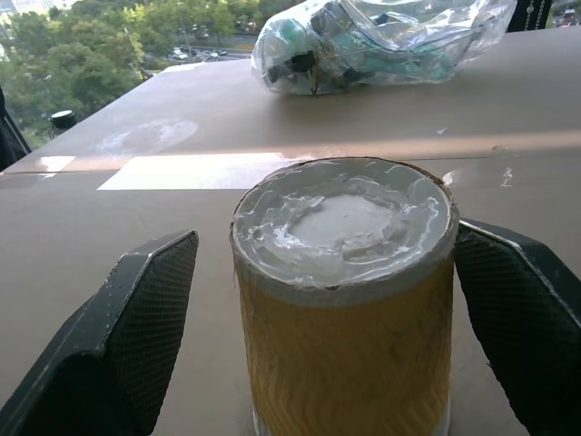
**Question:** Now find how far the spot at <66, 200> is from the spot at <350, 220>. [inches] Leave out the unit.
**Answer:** 12.2

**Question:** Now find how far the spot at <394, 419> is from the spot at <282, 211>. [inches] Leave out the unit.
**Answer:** 2.2

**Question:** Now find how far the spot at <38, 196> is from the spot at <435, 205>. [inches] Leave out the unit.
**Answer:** 14.1

